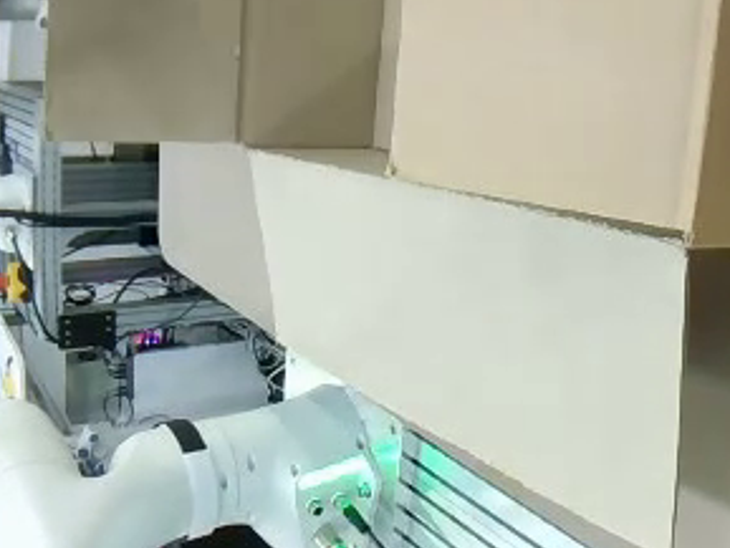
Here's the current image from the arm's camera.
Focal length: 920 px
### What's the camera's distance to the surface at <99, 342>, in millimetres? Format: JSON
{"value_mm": 2262}

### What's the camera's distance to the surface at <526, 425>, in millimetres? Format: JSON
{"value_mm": 398}

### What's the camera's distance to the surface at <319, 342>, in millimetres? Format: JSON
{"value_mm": 560}

